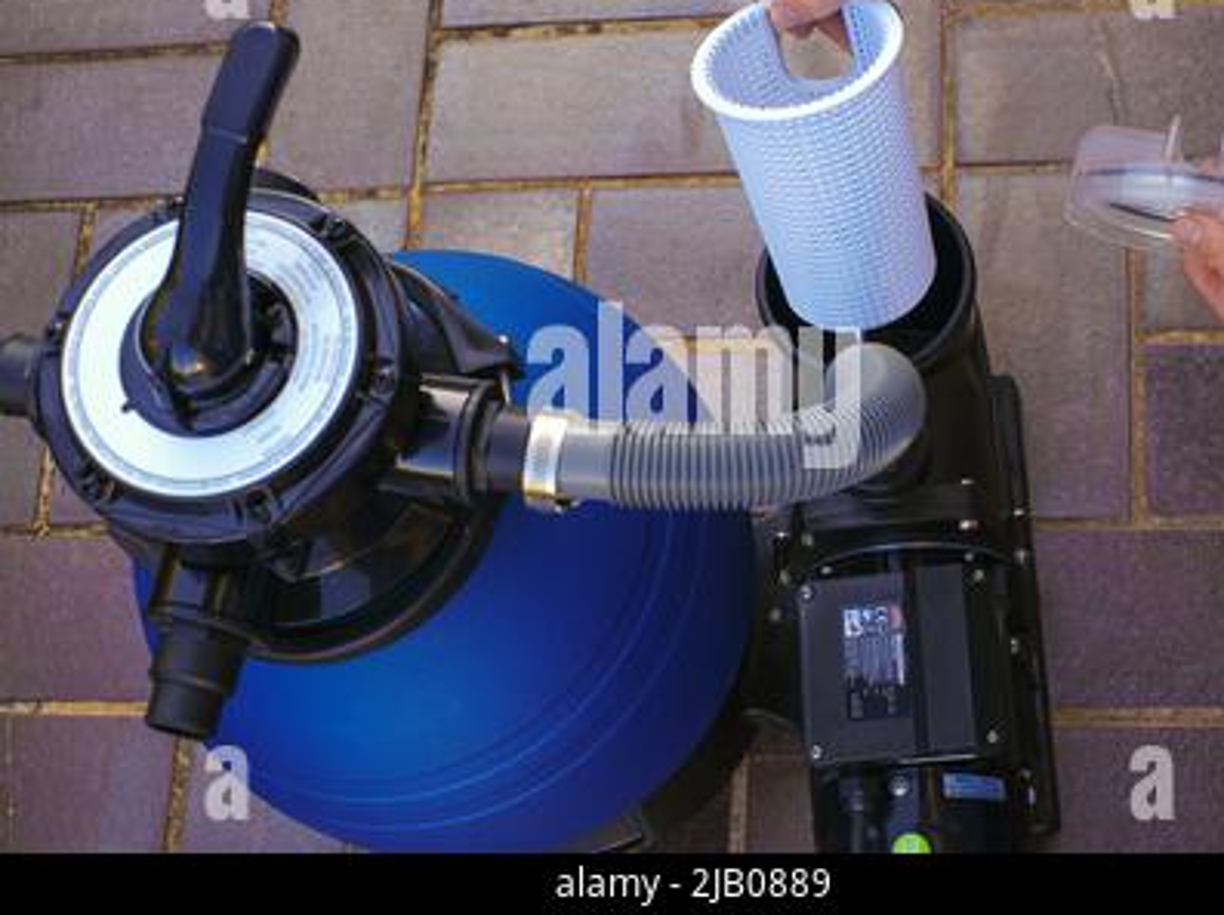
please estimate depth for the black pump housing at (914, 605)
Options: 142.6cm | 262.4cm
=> 142.6cm
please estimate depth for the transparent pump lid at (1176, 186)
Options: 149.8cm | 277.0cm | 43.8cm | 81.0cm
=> 149.8cm
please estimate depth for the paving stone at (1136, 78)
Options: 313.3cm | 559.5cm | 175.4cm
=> 175.4cm
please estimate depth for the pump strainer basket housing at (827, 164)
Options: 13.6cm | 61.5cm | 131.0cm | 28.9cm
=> 131.0cm
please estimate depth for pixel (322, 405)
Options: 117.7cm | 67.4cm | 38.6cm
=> 117.7cm
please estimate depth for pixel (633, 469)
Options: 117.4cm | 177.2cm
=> 117.4cm
